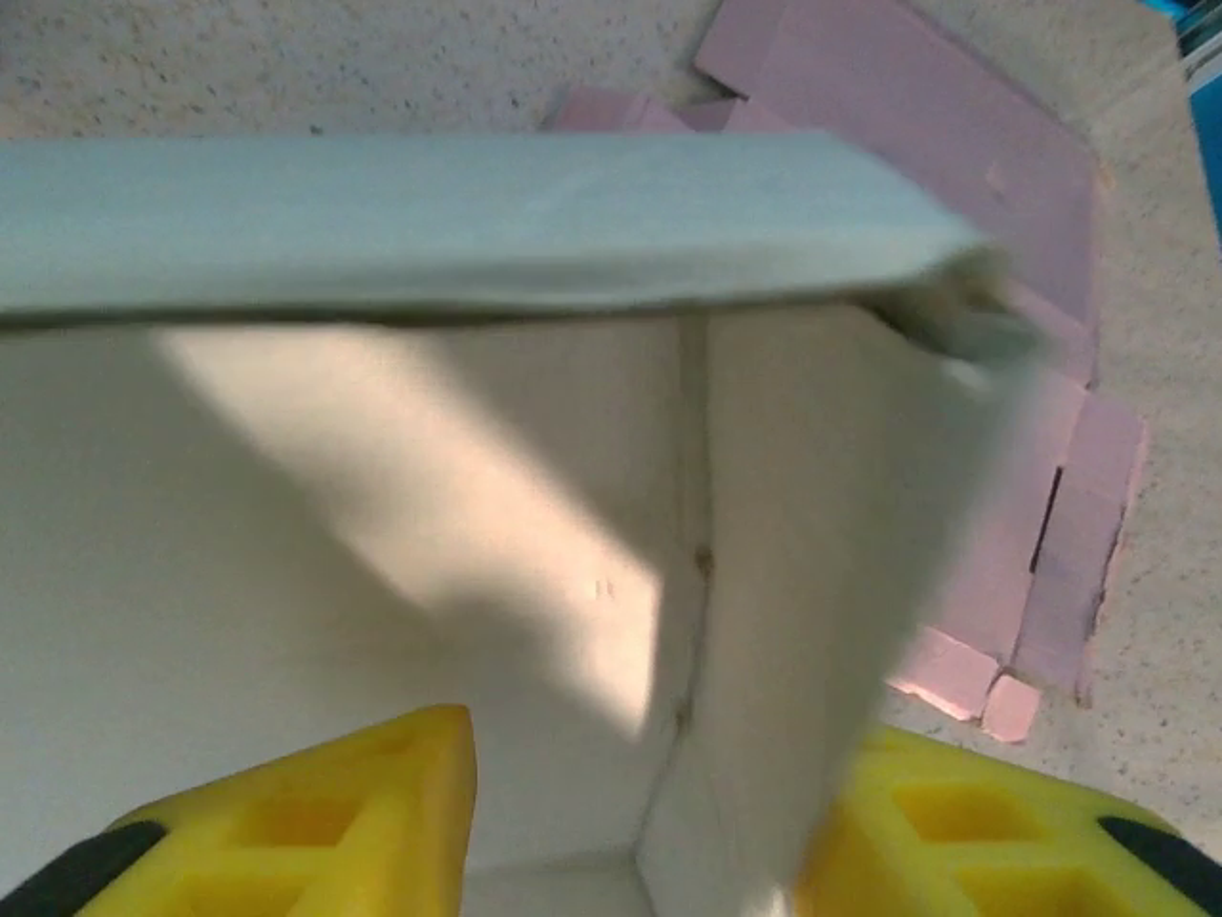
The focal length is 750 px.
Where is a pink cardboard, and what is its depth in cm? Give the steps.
Position in the image: (951, 677)
Endpoints: (931, 703), (962, 642)
Size in pixels = √((962 - 931)² + (703 - 642)²) = 68 px
True size ≈ 2.7 cm
Depth = focal length · true size / size in pixels = 750 · 2.7 / 68 = 29.8 cm
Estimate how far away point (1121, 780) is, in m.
0.32
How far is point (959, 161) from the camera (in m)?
0.35
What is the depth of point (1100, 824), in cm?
6.2
